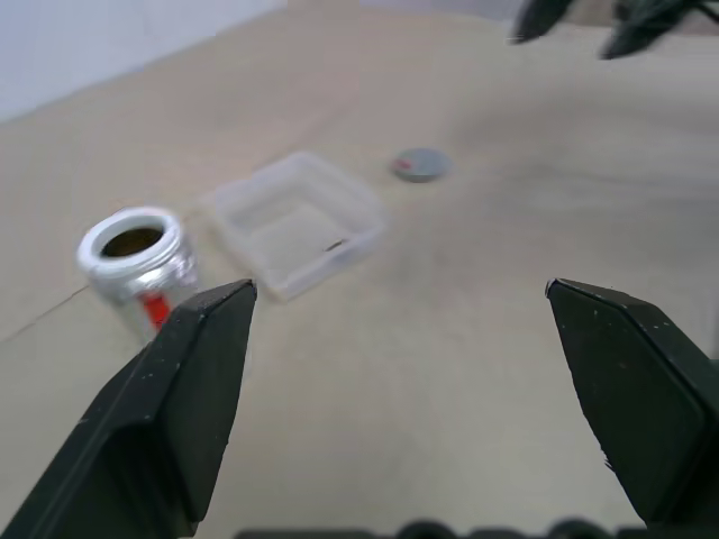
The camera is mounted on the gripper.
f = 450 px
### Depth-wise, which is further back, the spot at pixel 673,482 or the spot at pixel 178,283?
The spot at pixel 178,283 is more distant.

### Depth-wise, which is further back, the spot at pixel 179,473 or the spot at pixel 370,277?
The spot at pixel 370,277 is more distant.

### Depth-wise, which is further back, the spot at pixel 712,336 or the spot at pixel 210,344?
The spot at pixel 712,336 is more distant.

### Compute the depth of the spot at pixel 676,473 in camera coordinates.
Close to 6.3 cm.

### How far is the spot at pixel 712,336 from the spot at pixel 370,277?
Somewhere around 20.7 cm.

